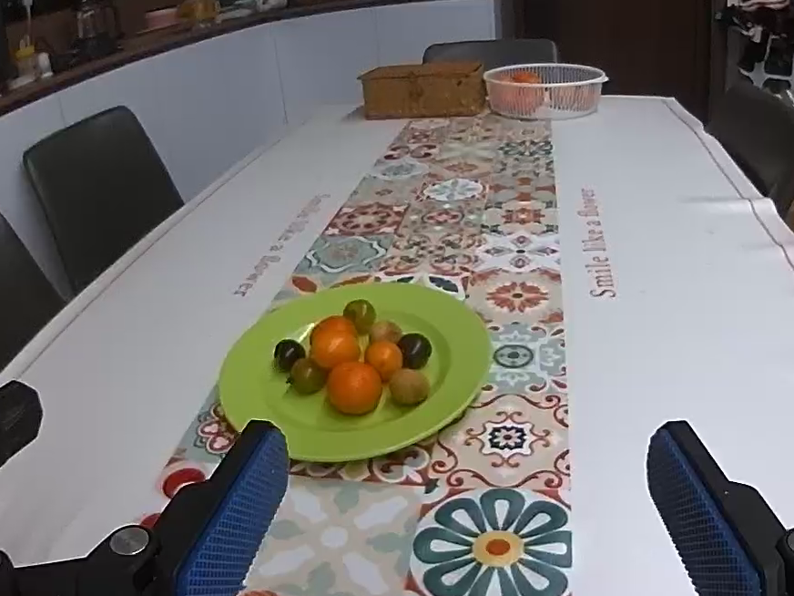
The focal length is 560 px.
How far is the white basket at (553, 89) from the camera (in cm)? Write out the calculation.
True size ≈ 23.7 cm
Edge pixels: (486, 91), (601, 91)
Size in pixels = 601 - 486 = 115 px
Depth = focal length * true size / size in pixels = 560 * 23.7 / 115 = 115.4 cm
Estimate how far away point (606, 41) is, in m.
2.334
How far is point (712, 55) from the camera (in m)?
2.163
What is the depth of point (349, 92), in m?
2.104
